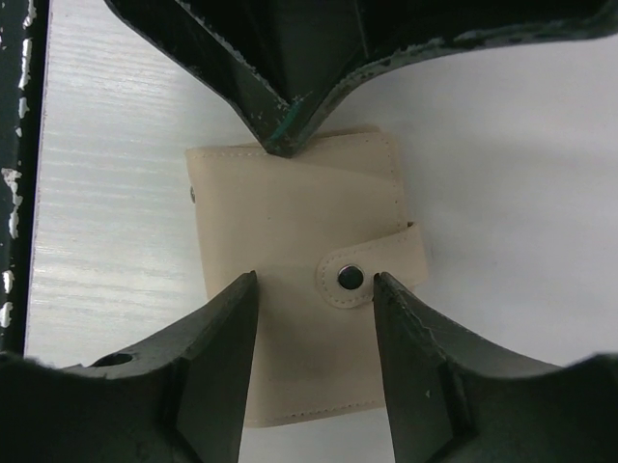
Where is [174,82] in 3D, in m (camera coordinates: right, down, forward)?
(-0.050, -0.055, 0.155)

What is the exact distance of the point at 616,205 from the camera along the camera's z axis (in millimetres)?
186

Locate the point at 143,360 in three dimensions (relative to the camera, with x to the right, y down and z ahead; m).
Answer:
(-0.029, 0.023, 0.073)

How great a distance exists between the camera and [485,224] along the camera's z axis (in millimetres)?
177

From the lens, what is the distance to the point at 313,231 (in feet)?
0.498

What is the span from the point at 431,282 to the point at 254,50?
0.388 feet

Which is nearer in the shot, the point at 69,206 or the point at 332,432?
the point at 69,206

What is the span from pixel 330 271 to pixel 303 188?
0.032 m

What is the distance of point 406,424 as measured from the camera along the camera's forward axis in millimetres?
95

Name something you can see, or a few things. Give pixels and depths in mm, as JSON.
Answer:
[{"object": "card holder", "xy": [298, 241], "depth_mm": 151}]

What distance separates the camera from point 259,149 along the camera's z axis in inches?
5.98

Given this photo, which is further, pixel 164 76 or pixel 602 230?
pixel 602 230

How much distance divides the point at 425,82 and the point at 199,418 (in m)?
0.149

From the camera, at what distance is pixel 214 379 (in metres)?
0.089

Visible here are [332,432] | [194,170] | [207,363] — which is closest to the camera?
[207,363]

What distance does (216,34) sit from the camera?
0.092m

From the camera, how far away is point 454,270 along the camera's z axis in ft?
0.579

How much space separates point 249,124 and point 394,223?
64 millimetres
